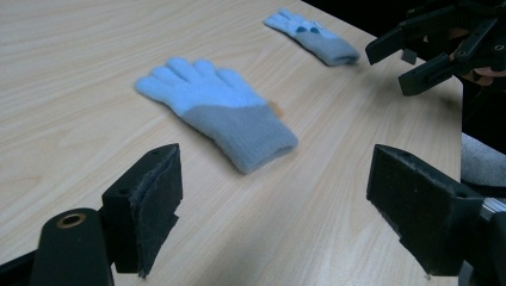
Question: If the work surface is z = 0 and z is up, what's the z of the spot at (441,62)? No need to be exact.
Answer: approx. 68 millimetres

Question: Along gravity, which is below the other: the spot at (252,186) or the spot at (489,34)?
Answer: the spot at (252,186)

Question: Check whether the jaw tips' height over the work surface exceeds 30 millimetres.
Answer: yes

